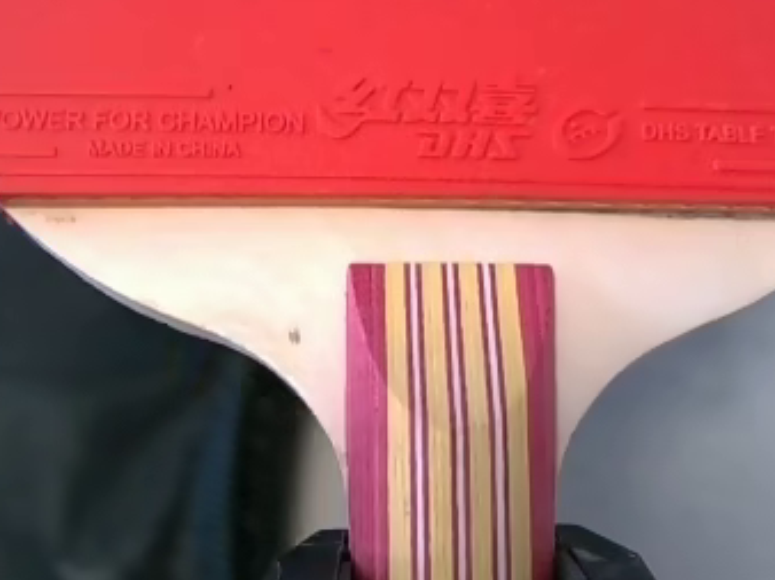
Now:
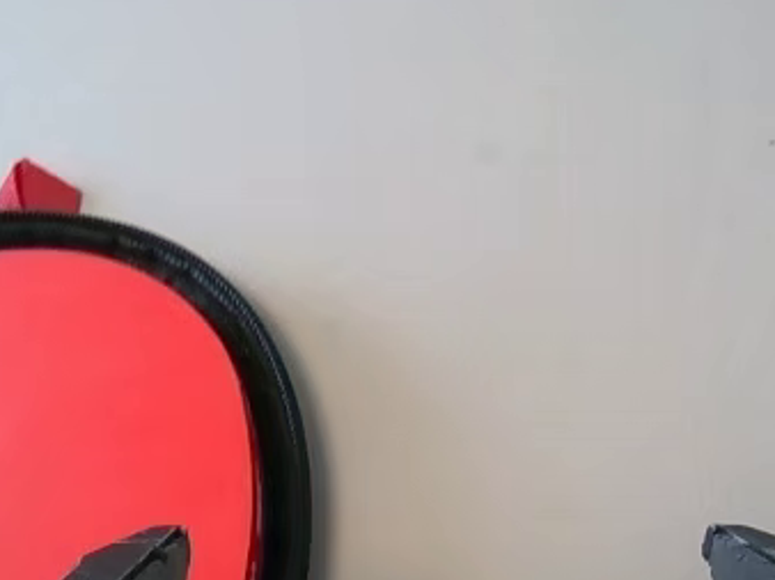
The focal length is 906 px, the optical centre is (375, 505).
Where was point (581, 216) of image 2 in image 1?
out of view
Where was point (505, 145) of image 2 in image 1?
out of view
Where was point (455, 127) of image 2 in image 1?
out of view
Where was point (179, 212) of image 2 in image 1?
out of view
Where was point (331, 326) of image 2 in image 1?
out of view
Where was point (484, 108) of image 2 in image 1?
out of view
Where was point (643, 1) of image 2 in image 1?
out of view
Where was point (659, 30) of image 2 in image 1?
out of view
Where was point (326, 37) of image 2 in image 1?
out of view
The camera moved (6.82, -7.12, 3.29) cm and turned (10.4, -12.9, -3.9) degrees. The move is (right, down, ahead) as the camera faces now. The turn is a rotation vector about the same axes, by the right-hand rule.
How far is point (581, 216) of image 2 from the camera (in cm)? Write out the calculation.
Same point in image 1: out of view, so can't triangulate
Depth ~ 20.7 cm
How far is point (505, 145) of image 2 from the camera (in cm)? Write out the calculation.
Same point in image 1: out of view, so can't triangulate
Depth ~ 22.3 cm
